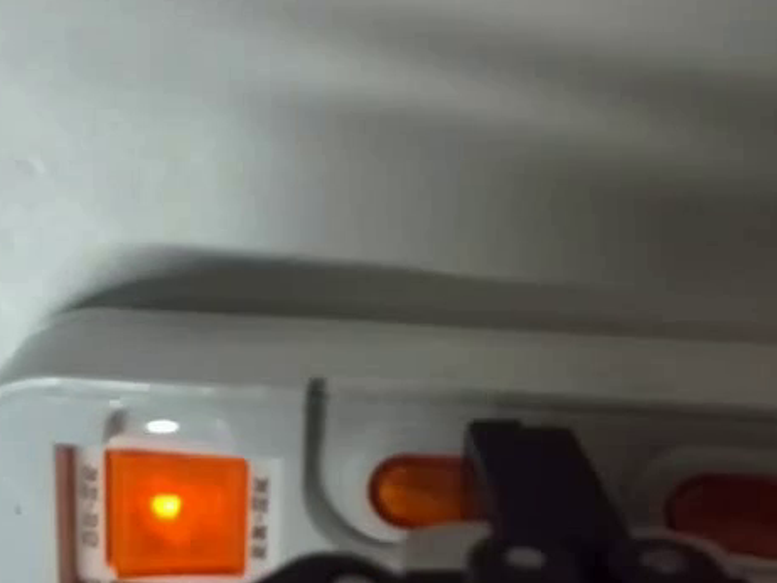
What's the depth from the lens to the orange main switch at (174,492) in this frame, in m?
Close to 0.178 m.
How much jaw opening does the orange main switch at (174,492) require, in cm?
2.0 cm or so.
